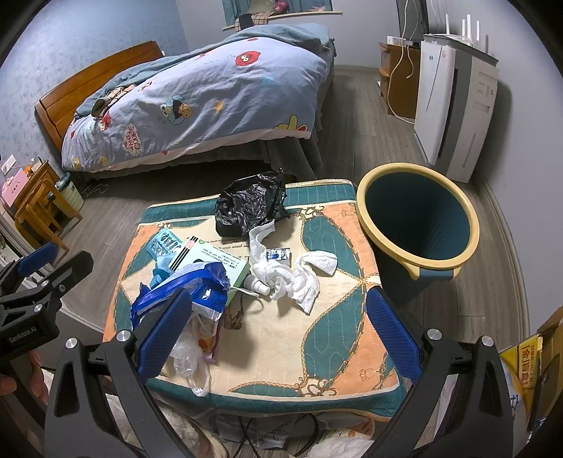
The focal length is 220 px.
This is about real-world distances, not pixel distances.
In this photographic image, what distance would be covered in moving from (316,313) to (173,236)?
322 mm

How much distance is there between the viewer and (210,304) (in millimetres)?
219

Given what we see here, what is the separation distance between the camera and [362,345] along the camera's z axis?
0.24m

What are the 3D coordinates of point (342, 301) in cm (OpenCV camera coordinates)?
(9.1, 10.0, 28.5)

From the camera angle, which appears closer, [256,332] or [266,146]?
[256,332]

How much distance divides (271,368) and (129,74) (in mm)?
1872

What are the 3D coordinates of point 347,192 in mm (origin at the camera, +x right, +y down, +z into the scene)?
(137, -75, 409)

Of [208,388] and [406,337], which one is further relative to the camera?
[208,388]

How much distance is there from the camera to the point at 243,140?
1.865 feet

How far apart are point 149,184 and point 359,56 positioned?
2.82m

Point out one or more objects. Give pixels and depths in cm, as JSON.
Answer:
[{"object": "green-and-white box", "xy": [228, 257], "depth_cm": 30.7}, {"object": "black plastic bag", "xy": [249, 205], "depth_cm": 37.1}, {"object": "desk", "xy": [337, 338], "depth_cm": 25.4}]

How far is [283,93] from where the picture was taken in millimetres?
434

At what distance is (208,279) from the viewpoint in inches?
9.03

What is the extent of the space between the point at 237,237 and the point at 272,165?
33.2cm

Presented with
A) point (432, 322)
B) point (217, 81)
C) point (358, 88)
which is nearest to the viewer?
point (432, 322)

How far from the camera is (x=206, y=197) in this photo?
473 millimetres

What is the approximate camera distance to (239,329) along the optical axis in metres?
0.28

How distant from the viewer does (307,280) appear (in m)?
0.30
